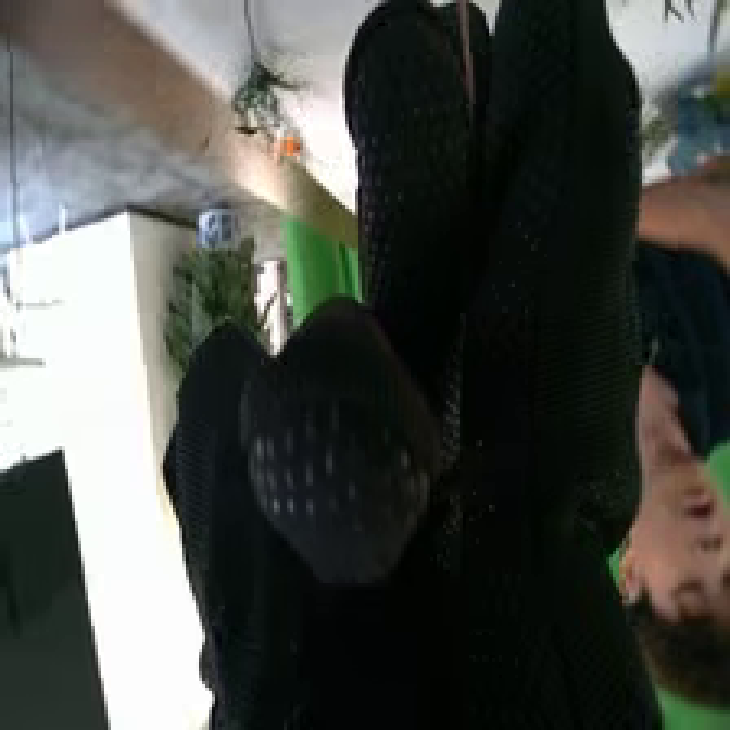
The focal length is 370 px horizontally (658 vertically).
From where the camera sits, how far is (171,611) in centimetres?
266.2

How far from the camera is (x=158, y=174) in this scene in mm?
2217

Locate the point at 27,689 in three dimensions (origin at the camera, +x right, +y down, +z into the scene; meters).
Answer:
(-0.581, 0.313, 0.626)

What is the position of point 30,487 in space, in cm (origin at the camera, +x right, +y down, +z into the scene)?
(-61.2, 12.7, 66.2)

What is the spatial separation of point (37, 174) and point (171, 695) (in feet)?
6.914

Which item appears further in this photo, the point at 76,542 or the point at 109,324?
the point at 109,324

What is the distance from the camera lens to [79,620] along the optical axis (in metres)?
0.712

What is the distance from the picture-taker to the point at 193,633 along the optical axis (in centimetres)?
266.2

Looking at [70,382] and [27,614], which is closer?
[27,614]

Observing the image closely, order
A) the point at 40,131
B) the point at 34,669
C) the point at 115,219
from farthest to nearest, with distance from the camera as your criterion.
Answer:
the point at 115,219, the point at 40,131, the point at 34,669

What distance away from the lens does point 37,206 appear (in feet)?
7.344

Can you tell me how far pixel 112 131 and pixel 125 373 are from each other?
1.160 m

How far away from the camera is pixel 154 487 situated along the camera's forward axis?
2628mm

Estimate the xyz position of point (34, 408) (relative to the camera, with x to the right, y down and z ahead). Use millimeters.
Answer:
(-2443, 189, 2668)

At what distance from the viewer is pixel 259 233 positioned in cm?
291.1

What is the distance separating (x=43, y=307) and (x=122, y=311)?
596mm

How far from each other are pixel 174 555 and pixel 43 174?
1.554 m

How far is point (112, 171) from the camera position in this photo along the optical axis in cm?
208.2

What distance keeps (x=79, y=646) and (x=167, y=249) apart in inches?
96.31

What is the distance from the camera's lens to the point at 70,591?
2.298 ft

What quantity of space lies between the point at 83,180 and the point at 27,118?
499 millimetres

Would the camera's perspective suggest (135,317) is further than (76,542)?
Yes

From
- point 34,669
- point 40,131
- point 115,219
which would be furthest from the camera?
point 115,219
